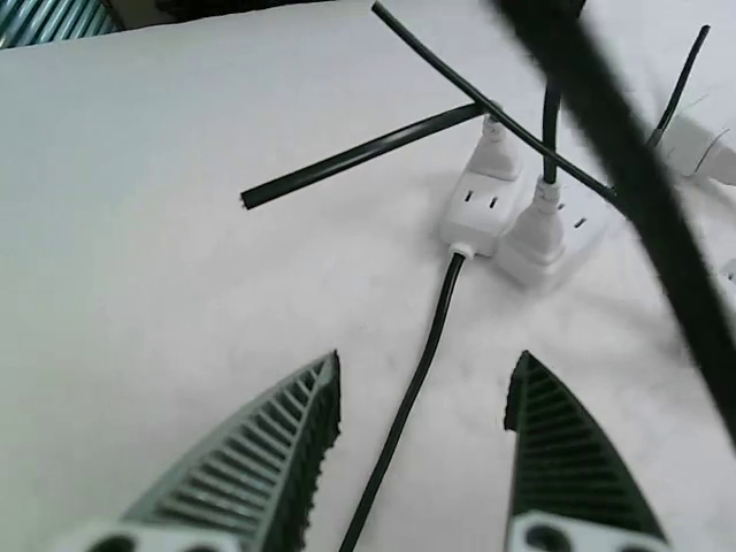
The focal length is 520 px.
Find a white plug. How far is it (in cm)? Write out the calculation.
Location: (481, 212)
Edges: (460, 179), (519, 204)
Size in the image = sqrt((519 - 460)^2 + (204 - 179)^2) = 64 px
Actual size ≈ 3.2 cm
Depth = focal length * actual size / size in the image = 520 * 3.2 / 64 = 26.0 cm
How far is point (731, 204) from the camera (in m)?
0.257
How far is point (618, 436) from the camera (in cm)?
20.3
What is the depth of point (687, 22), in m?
0.344
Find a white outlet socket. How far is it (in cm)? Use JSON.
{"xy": [587, 215], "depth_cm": 24.0}
